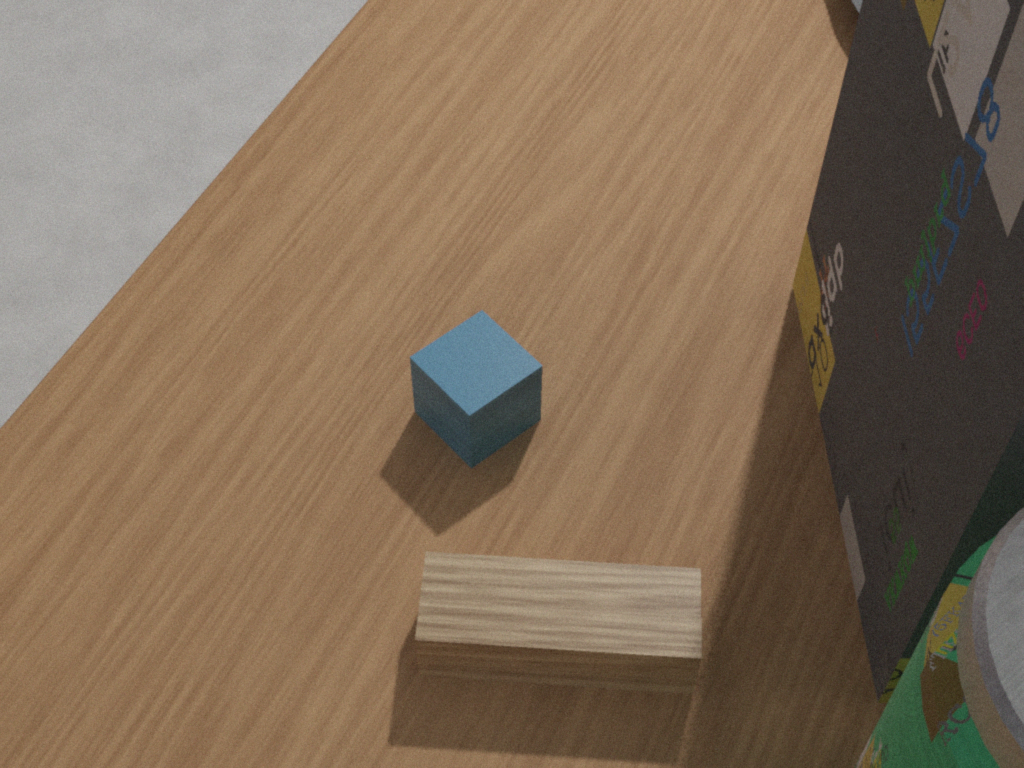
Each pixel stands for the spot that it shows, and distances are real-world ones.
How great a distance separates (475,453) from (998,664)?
21.7 centimetres

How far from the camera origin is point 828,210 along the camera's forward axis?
1.442 feet

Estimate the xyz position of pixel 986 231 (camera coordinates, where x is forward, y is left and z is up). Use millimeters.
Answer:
(305, -101, 33)

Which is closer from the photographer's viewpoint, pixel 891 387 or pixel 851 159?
pixel 891 387

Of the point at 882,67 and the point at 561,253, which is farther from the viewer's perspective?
the point at 561,253

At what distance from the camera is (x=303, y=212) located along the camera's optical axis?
51.3 cm

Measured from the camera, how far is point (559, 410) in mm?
462

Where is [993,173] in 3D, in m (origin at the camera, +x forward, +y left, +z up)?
(0.300, -0.101, 0.044)

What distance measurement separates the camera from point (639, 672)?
15.53 inches

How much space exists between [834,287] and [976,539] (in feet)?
0.411

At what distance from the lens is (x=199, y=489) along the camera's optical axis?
1.454 feet

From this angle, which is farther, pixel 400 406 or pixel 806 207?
pixel 806 207

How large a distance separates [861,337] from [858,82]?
0.235 ft

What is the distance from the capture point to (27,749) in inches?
15.47

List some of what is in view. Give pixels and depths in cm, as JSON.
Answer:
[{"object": "cube", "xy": [476, 388], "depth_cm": 43.1}]

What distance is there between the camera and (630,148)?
53.3 cm

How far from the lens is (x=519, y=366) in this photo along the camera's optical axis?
436 mm

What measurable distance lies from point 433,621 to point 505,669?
2.6cm
